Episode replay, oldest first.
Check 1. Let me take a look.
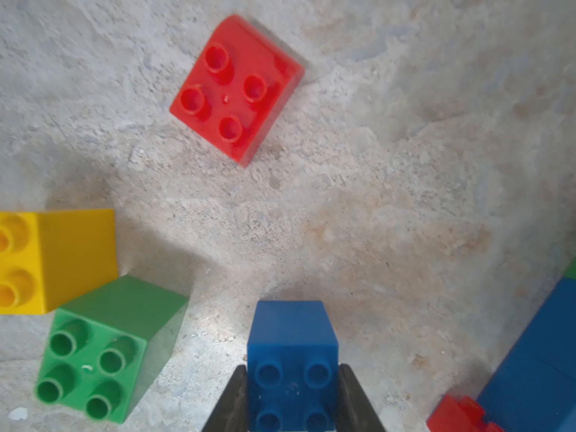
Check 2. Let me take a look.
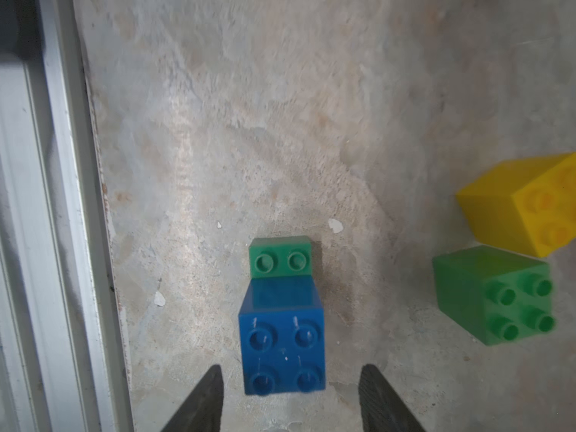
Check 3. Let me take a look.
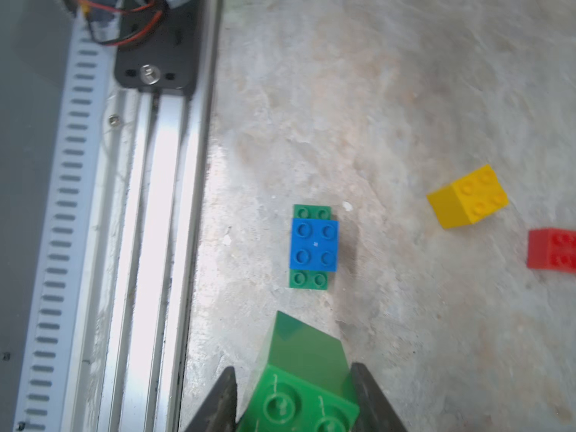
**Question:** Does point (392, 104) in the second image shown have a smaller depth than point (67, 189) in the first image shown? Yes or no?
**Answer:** No

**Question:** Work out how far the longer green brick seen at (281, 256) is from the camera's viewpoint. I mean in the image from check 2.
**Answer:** 12.8 centimetres

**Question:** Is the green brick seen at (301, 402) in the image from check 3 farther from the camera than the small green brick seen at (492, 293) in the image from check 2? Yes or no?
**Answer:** No

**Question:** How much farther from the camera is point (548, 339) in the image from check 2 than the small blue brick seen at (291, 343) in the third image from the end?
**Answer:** 7.2 centimetres

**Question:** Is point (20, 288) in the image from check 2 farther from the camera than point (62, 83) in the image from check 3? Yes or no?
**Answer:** No

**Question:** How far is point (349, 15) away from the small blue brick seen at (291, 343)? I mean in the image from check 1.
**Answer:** 12.6 centimetres

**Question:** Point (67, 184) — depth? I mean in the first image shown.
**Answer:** 11.9 centimetres

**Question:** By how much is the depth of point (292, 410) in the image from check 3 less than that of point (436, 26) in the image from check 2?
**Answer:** 6.4 centimetres

